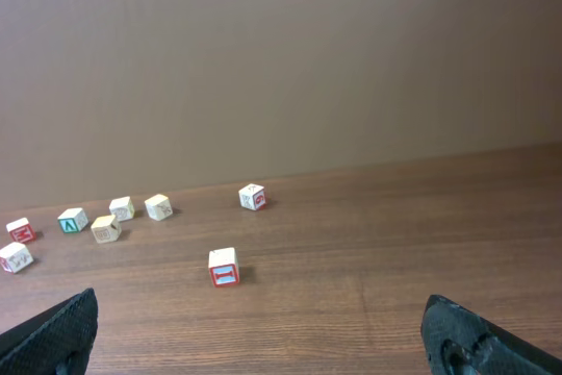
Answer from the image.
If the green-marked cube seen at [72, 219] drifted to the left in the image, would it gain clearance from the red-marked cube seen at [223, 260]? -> Yes.
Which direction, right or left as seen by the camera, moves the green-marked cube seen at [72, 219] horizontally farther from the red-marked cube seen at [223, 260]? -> Left.
